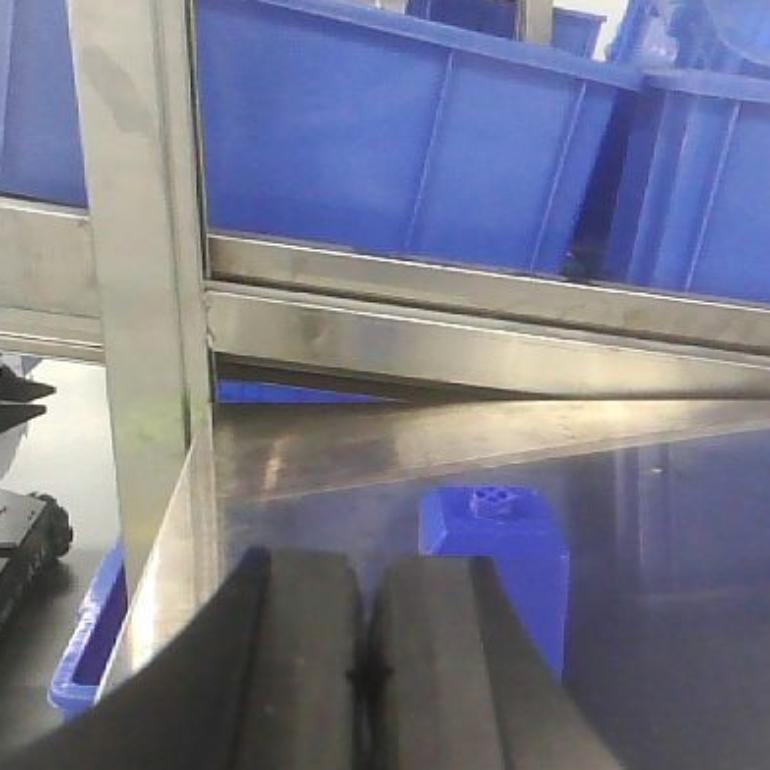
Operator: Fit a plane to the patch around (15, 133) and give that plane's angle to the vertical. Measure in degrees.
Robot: 0 deg
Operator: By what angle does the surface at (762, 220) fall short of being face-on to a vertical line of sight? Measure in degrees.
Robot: 89 deg
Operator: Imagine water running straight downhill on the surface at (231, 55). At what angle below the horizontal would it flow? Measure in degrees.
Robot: 85 deg
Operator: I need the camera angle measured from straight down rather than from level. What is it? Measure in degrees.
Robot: 70 deg
